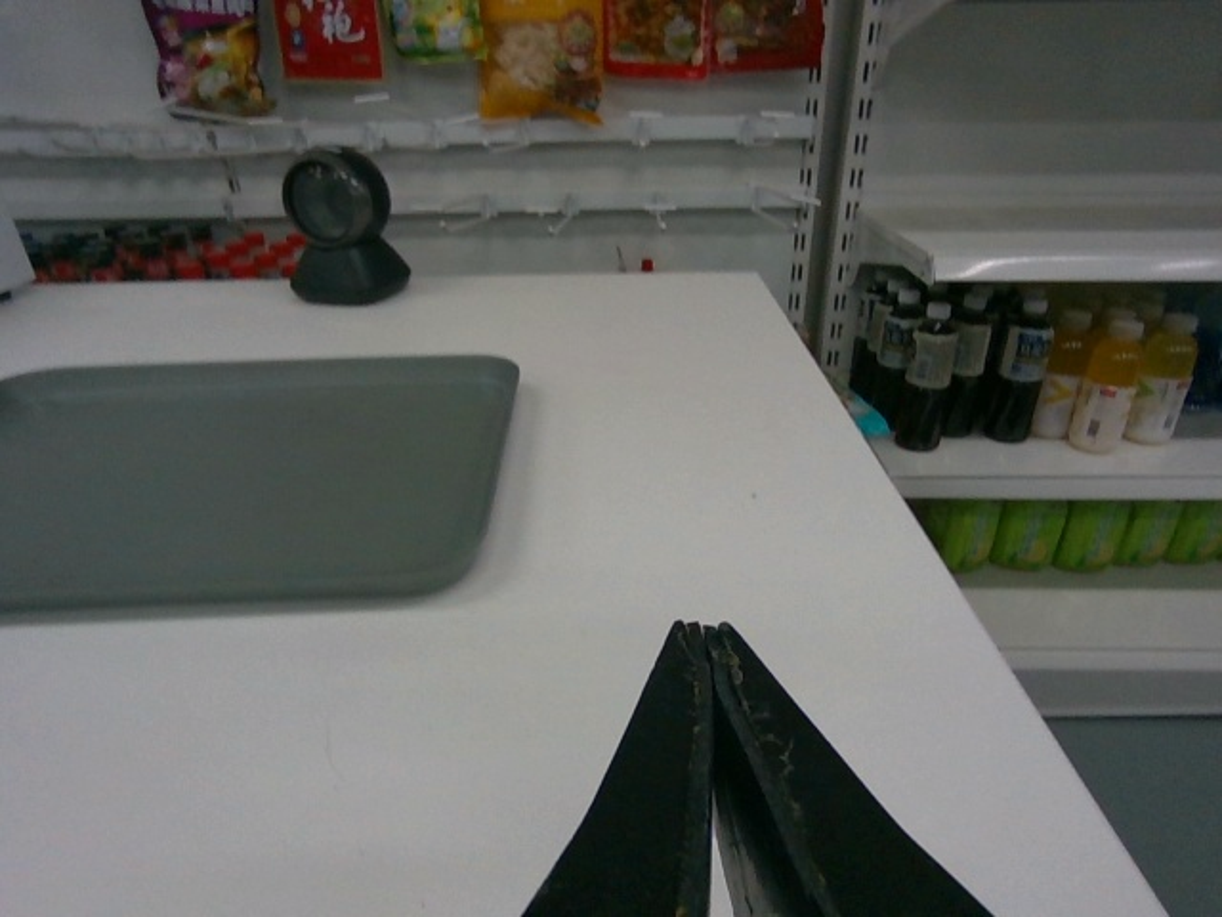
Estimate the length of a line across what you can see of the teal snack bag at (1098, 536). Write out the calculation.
Actual span ≈ 9.7 cm
Edges: (1065, 526), (1120, 543)
Span in pixels = √((1120 − 1065)² + (543 − 526)²) = 58 px
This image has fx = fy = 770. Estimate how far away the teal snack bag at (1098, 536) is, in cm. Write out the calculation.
Depth = focal length × actual span / span in pixels = 770 × 9.7 / 58 = 128.8 cm
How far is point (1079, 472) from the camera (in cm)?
106.2
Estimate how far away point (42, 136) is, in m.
1.163
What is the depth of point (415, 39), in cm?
107.2
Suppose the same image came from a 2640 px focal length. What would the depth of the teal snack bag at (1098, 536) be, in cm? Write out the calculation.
Depth = focal length × actual span / span in pixels = 2640 × 9.7 / 58 = 441.5 cm
